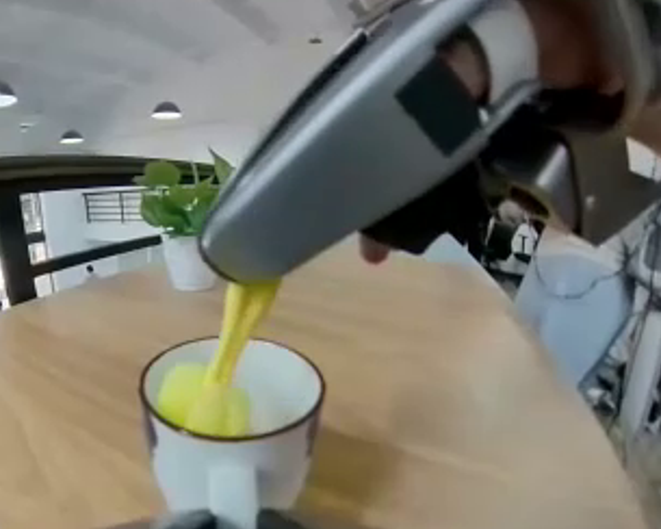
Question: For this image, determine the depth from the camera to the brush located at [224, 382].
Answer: 11.3 cm

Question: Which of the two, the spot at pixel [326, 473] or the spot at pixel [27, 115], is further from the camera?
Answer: the spot at pixel [27, 115]

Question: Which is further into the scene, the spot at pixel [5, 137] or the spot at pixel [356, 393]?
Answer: the spot at pixel [5, 137]

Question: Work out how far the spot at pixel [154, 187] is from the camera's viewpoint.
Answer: 49.9 cm

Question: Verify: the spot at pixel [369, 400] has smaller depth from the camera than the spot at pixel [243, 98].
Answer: yes

